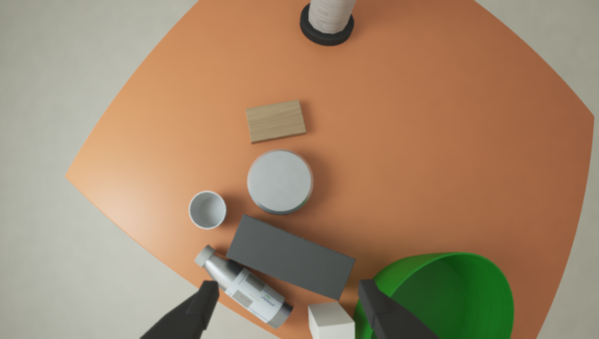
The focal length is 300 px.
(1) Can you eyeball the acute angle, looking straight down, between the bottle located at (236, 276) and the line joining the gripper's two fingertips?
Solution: Around 38 deg
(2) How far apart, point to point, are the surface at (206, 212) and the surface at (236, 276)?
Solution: Around 3.9 in
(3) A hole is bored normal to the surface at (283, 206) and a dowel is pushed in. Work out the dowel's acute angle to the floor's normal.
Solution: Around 0 deg
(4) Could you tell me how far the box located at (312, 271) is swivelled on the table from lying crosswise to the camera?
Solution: Around 22 deg
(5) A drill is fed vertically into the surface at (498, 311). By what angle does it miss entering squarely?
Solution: Around 85 deg
